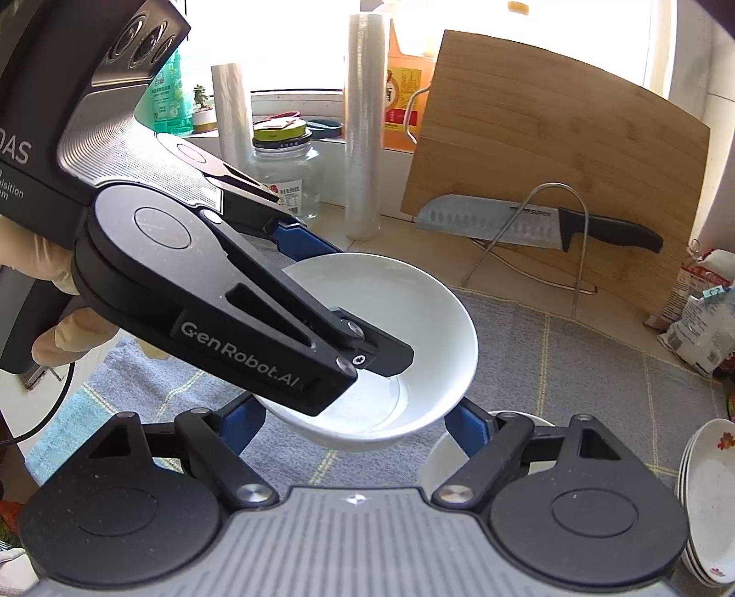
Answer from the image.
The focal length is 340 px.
| bowl (x, y) | (436, 333) |
| spatial distance the spot at (98, 374) to the spot at (330, 81) | 60.3 cm. |
